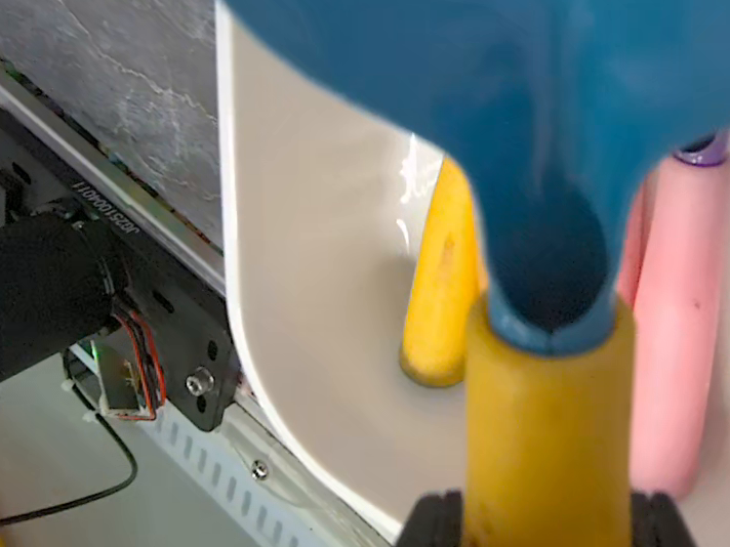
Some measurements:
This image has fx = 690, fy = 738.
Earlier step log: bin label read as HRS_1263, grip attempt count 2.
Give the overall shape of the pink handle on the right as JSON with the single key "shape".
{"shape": "cylindrical"}
Could you estimate how far the surface at (693, 449) is from the camera? Report lengths in centimetres.
The surface at (693, 449) sits about 18.5cm away.
I want the depth gap: how far behind the storage box located at (278, 191) is the surface at (377, 241)? Report lengths in centimetres.
Close to 3.4cm.
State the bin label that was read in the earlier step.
HRS_1263
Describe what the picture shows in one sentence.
A gripper at the bottom edge holds a blue tool by its yellow handle above a white container with yellow and pink handles in it, beside a black metal bracket with wiring.
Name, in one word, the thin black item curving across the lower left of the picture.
cable
